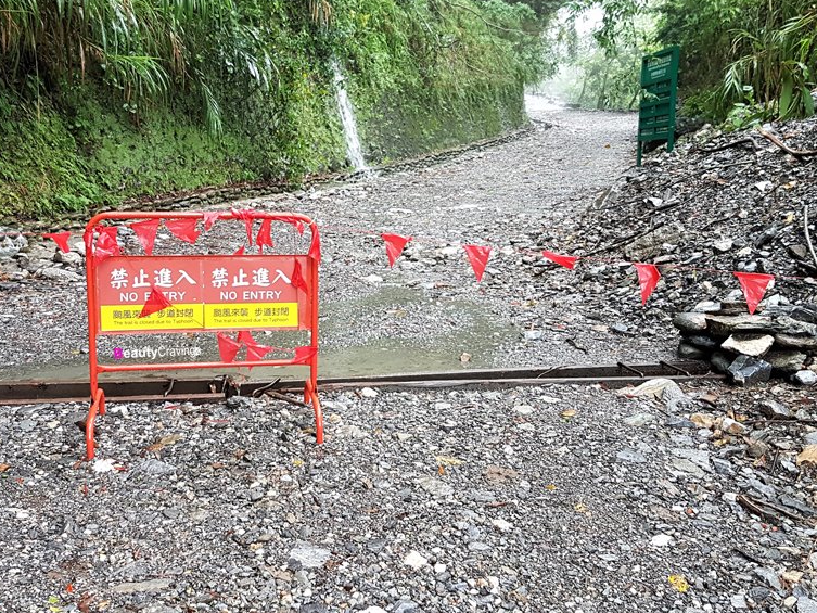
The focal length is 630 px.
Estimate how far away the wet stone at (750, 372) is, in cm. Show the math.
Endpoints: (727, 370), (772, 370)
Physical size ~ 24.0 cm
Size in the image = 772 - 727 = 45 px
Distance = focal length * physical size / size in the image = 630 * 24.0 / 45 = 336.0 cm
